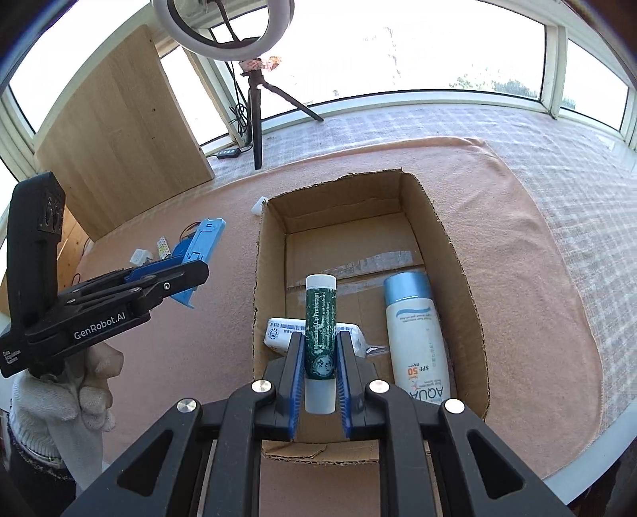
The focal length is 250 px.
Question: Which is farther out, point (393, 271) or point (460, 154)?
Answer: point (460, 154)

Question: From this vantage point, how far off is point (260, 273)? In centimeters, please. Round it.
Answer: 22 cm

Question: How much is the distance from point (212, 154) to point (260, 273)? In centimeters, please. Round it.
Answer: 48 cm

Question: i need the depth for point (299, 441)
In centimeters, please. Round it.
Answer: 19 cm

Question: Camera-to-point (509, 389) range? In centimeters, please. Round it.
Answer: 16 cm

